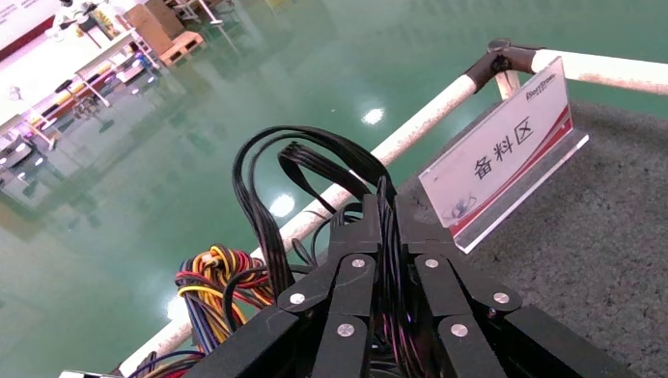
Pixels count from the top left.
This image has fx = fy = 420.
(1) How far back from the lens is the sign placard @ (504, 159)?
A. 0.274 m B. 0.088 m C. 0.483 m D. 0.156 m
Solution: C
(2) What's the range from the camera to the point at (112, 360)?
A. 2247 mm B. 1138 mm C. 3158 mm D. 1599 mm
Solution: A
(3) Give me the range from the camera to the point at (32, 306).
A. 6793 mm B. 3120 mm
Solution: B
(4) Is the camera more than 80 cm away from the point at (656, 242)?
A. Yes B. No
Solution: B
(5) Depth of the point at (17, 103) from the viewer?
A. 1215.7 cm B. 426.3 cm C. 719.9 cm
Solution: C
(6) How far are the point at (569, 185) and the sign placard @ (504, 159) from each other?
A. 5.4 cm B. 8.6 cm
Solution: B
